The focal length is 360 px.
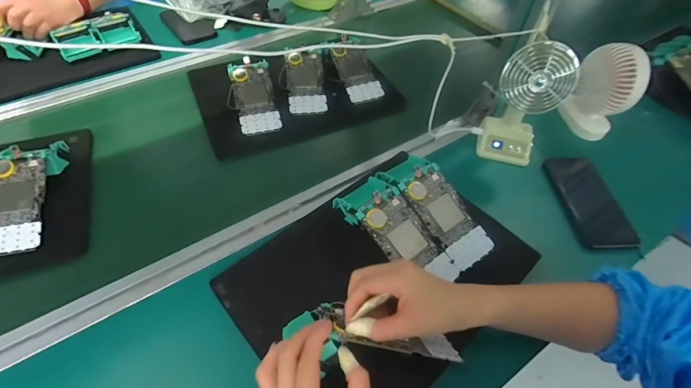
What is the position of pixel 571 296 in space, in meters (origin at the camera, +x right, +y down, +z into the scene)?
(0.225, 0.102, 0.357)

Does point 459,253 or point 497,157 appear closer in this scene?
point 459,253

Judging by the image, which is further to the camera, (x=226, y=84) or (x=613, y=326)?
(x=226, y=84)

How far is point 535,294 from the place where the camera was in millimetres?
356

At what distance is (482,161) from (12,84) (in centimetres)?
86.9

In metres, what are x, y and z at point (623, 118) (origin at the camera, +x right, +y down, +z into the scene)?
(0.570, -0.156, 0.736)

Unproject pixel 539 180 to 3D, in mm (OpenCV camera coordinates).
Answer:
(308, -22, 571)

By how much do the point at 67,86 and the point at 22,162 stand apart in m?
0.294

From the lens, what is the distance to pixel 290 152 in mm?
617

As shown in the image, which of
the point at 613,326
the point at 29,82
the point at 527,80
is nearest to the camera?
the point at 613,326

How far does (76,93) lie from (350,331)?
71.5cm

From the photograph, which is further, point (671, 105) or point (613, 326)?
point (671, 105)

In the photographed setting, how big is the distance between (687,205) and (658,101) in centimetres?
24.7

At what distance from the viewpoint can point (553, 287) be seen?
0.368 meters

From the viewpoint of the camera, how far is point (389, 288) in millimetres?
320

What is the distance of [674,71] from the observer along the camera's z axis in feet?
2.433

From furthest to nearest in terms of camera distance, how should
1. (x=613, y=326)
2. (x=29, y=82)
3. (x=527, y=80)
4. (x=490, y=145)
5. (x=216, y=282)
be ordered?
(x=29, y=82)
(x=490, y=145)
(x=527, y=80)
(x=216, y=282)
(x=613, y=326)

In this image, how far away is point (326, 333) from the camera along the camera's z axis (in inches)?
12.22

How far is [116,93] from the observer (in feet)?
2.302

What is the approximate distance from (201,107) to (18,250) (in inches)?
13.15

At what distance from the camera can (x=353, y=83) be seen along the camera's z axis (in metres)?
0.682

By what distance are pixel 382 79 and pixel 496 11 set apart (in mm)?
903

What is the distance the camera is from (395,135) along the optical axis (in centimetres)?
68.5
